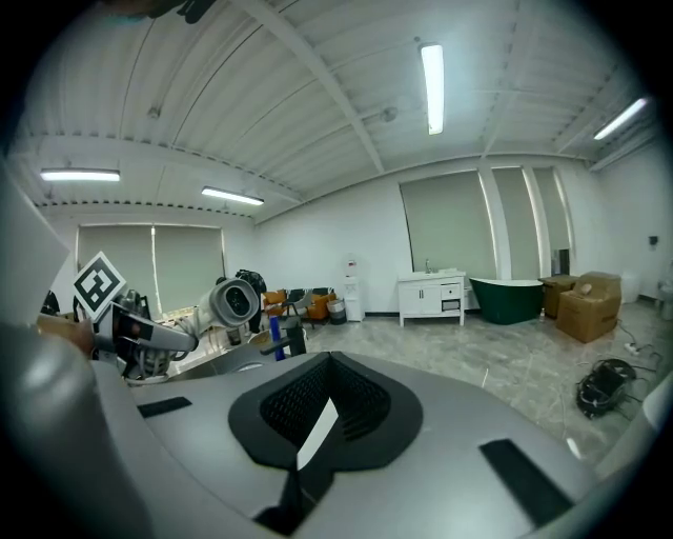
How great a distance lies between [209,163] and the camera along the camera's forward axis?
161.0 centimetres

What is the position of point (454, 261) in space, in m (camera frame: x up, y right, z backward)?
(0.203, 2.066, -2.336)

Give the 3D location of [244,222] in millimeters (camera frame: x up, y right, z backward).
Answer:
(1408, -2467, -3975)

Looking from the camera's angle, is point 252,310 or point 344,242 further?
point 344,242

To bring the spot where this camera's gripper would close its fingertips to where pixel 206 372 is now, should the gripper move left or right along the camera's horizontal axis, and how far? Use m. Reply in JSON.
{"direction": "left", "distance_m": 0.484}

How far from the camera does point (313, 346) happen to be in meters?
2.101

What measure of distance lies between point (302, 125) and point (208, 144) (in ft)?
3.910

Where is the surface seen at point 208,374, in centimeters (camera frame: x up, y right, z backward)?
(-38.0, -47.1, -45.0)

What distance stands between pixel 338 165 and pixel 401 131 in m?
1.158

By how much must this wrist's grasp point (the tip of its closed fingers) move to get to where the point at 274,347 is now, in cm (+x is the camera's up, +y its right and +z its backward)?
(-17.3, -17.1, -33.7)

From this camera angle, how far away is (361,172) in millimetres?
2659

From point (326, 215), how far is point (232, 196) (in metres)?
1.831

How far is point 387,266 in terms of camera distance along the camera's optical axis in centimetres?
281.3

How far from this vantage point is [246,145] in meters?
1.596

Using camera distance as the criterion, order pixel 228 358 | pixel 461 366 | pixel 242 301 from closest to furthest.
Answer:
pixel 242 301
pixel 228 358
pixel 461 366

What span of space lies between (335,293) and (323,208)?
71.83 inches

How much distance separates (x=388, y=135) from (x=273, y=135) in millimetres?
1535

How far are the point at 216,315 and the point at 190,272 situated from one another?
4145mm

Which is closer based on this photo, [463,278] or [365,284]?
[463,278]

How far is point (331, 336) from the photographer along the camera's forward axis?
7.775 ft

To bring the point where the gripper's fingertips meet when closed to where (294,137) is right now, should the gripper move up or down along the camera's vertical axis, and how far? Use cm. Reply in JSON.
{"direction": "up", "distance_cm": 179.7}

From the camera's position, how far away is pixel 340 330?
2.564 meters

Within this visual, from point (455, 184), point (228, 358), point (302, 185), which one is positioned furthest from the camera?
point (302, 185)

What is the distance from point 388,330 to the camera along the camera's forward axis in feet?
7.523

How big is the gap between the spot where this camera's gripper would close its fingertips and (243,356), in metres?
0.696

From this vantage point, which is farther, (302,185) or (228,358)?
(302,185)

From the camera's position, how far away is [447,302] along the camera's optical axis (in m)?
1.986
